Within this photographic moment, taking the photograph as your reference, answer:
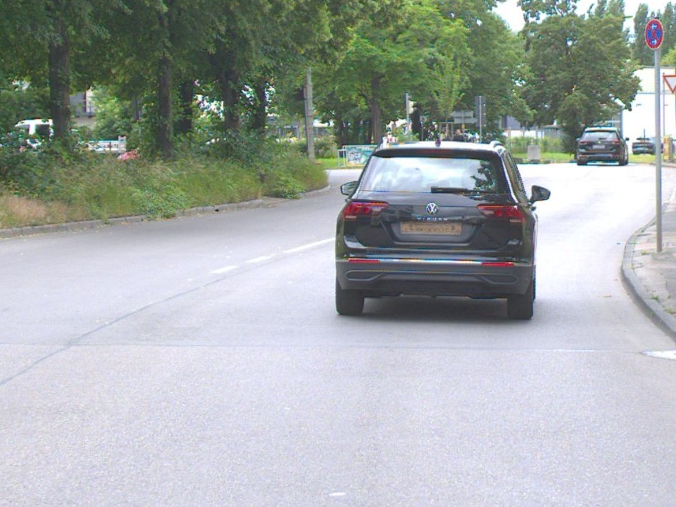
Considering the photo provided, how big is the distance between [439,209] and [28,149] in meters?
22.7

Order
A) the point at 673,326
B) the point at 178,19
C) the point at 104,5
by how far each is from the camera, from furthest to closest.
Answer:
the point at 178,19 > the point at 104,5 > the point at 673,326

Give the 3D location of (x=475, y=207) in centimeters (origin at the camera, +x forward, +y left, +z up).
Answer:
(2045, -119, 40)

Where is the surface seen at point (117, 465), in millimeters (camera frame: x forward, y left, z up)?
(11840, 1096, -1042)

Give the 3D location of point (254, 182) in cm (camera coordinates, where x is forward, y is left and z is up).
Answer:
(5698, 199, 171)

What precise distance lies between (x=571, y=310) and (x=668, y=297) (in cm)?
112

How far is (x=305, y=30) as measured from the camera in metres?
69.4

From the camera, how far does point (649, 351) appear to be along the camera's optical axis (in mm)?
18279

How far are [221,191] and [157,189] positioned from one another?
544 centimetres

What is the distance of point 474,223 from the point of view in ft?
67.7

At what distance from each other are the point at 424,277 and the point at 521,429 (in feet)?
24.0

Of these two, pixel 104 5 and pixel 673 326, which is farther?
pixel 104 5

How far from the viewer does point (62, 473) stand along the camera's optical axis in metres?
11.4

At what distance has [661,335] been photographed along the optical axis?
1980cm

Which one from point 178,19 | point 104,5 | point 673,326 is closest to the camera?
point 673,326

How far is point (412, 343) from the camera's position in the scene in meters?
18.8

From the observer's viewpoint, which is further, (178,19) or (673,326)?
(178,19)

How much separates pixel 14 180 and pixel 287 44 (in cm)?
2864

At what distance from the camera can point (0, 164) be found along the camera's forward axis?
4228 centimetres

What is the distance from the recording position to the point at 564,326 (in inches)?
811

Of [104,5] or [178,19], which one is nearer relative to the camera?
[104,5]

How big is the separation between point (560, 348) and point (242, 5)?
4176 cm

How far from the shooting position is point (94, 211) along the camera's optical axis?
4280 cm
